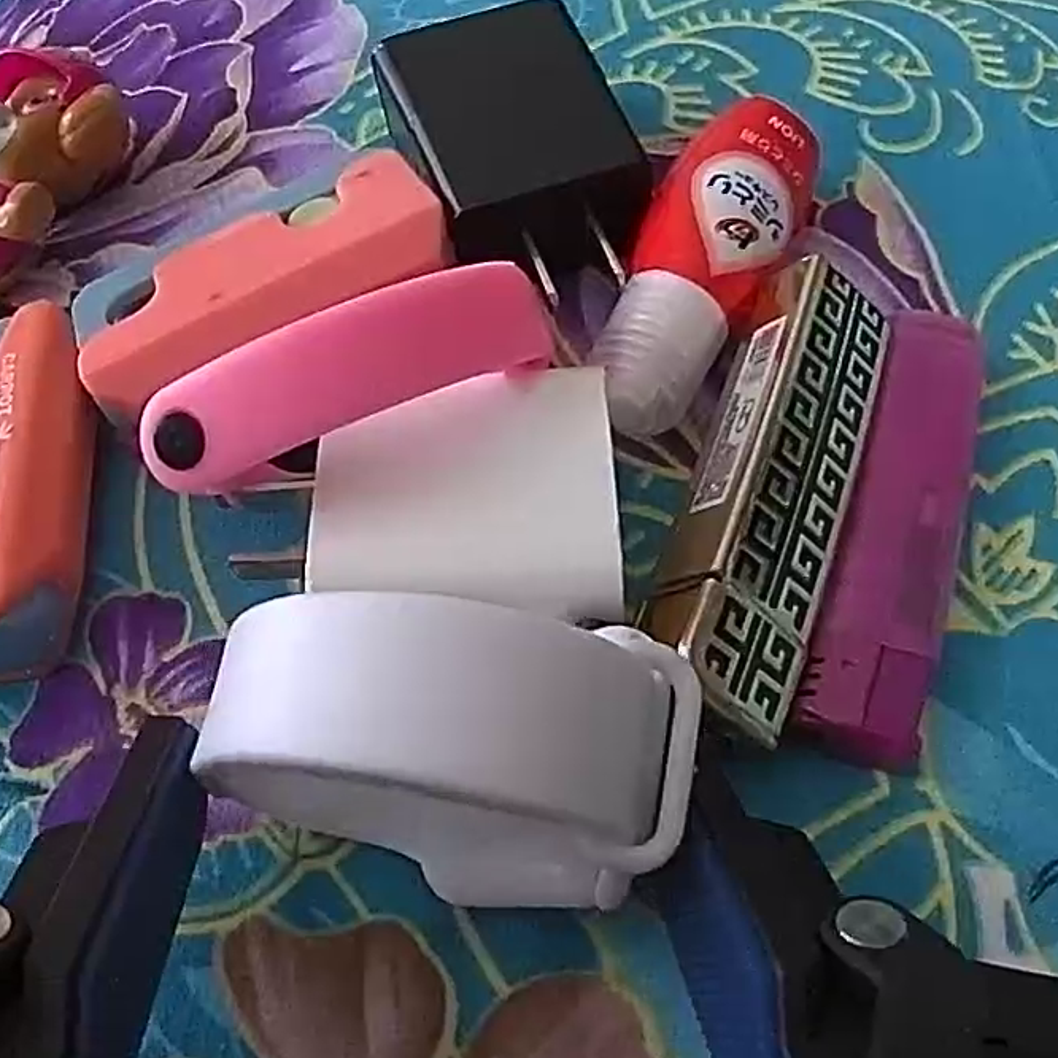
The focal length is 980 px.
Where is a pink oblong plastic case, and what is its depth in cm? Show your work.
Position in the image: (351, 375)
Opposite edges: (143, 458), (535, 295)
Apparent size = sqrt((535 - 143)^2 + (458 - 295)^2) = 425 px
Actual size: about 6.0 cm
Distance from the camera = focal length * actual size / apparent size = 980 * 6.0 / 425 = 13.8 cm
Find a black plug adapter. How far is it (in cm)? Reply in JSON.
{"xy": [509, 127], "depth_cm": 16.7}
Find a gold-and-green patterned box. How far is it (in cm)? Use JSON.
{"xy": [788, 509], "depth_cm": 13.0}
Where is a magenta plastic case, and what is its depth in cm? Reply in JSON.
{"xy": [890, 509], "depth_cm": 13.4}
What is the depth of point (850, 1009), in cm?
6.8
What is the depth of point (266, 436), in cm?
12.7
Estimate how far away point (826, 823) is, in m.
0.119
